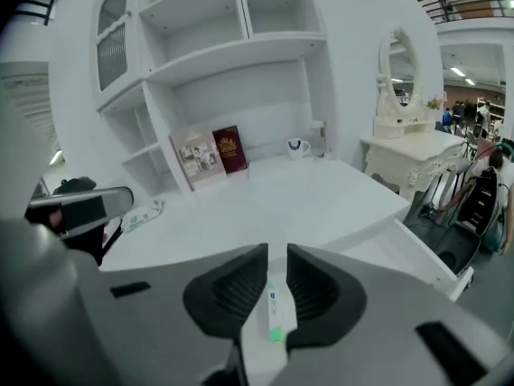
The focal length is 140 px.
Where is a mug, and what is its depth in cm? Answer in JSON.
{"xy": [295, 147], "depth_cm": 61.7}
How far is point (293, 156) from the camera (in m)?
0.658
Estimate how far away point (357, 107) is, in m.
0.775
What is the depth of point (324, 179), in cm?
48.2
